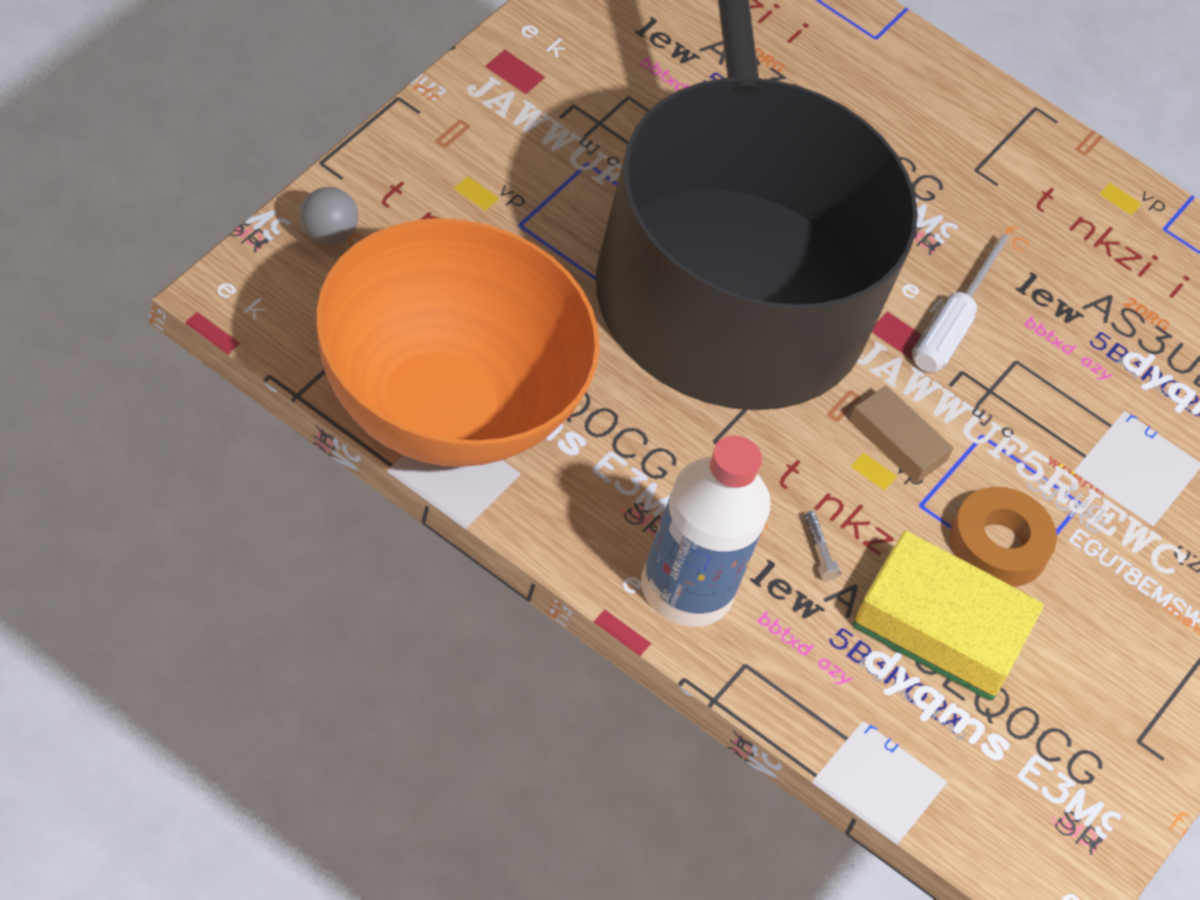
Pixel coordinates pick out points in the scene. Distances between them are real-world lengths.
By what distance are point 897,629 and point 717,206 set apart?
0.369m

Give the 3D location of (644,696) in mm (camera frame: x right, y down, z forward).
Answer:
(38, 211, 2680)

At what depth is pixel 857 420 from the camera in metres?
2.111

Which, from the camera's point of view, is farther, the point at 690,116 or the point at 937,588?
the point at 690,116

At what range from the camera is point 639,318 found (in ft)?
6.831

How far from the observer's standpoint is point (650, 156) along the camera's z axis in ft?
7.033

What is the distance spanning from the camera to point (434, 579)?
2.710 meters

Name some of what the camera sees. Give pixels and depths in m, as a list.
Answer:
- pot (754, 231): 2.198 m
- bowl (455, 340): 2.086 m

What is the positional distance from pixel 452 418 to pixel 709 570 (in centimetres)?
21.8

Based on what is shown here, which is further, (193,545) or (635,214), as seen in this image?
(193,545)

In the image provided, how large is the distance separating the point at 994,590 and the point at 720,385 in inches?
9.06

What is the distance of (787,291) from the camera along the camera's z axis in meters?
2.171

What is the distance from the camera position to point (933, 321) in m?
2.165

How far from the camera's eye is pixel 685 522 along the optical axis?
1.920m

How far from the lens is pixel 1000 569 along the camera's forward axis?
6.713 feet

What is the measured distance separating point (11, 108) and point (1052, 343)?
1163 millimetres

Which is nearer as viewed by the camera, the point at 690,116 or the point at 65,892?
the point at 690,116

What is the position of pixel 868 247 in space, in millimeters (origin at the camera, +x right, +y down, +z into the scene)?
(186, -140, 2169)
